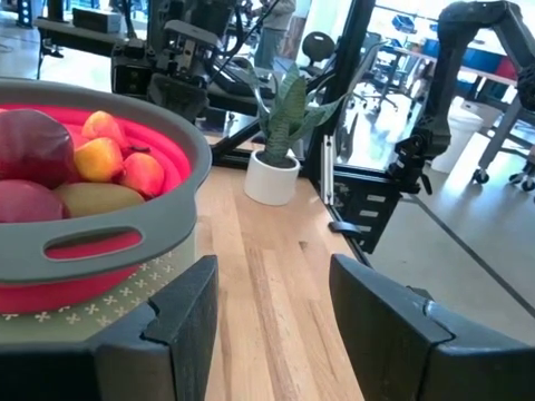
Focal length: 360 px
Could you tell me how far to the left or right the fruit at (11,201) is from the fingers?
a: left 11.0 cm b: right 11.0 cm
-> a
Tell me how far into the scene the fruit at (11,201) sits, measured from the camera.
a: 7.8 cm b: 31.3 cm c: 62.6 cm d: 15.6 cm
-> d
